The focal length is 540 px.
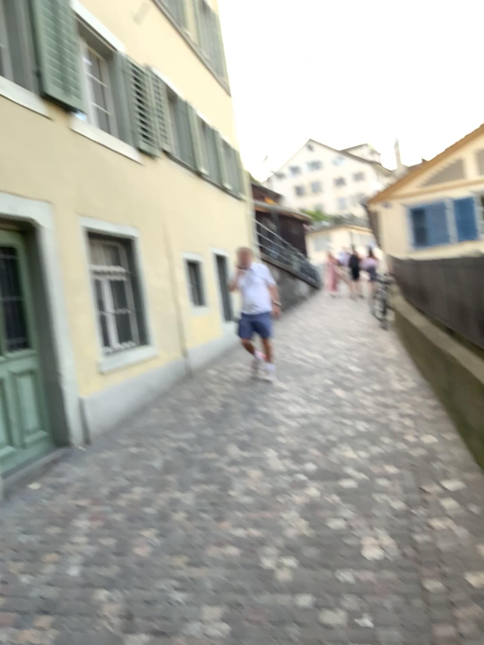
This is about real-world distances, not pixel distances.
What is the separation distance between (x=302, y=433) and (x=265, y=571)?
2157 mm

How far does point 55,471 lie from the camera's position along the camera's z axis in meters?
4.45

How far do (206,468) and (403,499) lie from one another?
1.57 m

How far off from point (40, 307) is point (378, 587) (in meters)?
3.70

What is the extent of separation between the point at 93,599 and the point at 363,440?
8.06 ft

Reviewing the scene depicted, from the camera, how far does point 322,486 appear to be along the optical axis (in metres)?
3.61

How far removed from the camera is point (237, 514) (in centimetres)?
337

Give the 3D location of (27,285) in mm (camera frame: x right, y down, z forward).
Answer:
(-1898, -317, 4781)

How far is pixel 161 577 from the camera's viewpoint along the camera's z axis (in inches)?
107

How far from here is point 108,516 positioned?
3.53 metres

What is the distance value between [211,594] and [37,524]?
1.54 m

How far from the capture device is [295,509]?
3332mm

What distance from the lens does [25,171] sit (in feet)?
16.1

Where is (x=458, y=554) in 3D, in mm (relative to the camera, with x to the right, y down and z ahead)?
(1035, 1121, 2600)

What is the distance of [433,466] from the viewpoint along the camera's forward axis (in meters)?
3.64

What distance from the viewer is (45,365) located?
4898mm

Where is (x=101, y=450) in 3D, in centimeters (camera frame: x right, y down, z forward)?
(-128, 118, 489)
